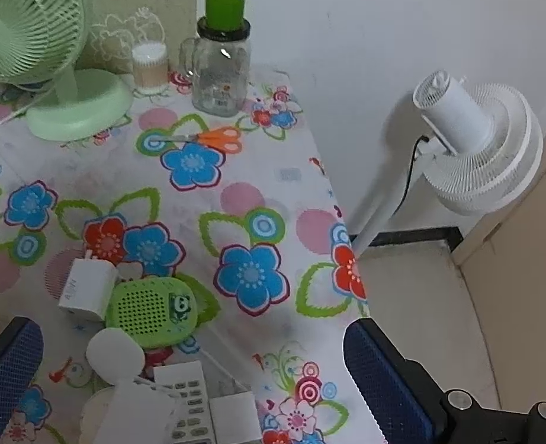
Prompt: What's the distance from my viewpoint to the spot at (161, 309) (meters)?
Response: 0.339 m

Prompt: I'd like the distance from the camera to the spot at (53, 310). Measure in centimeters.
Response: 31.8 cm

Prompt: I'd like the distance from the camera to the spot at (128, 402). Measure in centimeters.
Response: 25.1 cm

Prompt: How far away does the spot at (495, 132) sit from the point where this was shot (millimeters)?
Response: 596 mm

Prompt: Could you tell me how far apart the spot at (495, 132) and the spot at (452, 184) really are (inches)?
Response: 5.5 in

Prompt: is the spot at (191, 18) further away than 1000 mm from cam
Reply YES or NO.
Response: NO

